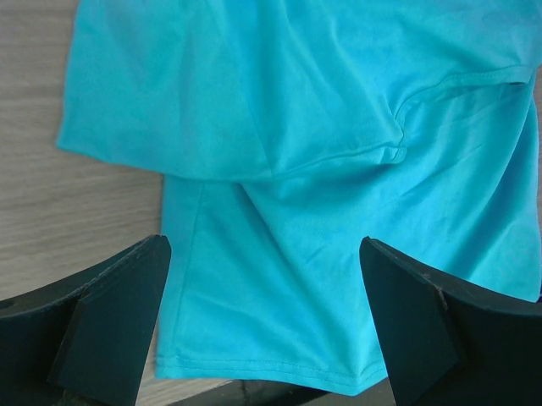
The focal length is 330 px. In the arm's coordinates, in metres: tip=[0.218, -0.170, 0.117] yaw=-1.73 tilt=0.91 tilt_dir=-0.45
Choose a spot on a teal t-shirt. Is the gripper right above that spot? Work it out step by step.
Teal t-shirt: pixel (307, 127)
Spot straight below the gripper: (218, 227)
Error right in the image ≈ 0.056 m
Error up in the image ≈ 0.071 m
Image right, in the arm's axes = (cos(yaw), sin(yaw)) = (cos(-1.73), sin(-1.73)) = (-0.159, -0.987)
Image up, in the arm's axes = (-sin(yaw), cos(yaw)) = (0.987, -0.159)
Move = error right × image right + error up × image up = 0.056 × (-0.159, -0.987) + 0.071 × (0.987, -0.159) = (0.061, -0.067) m
Goal = tip + move = (0.218, -0.170) + (0.061, -0.067) = (0.279, -0.237) m
Distance to move = √(0.061² + (-0.067)²) = 0.091 m
Lined up (within 0.02 m)? 0.091 ≥ 0.02, so no
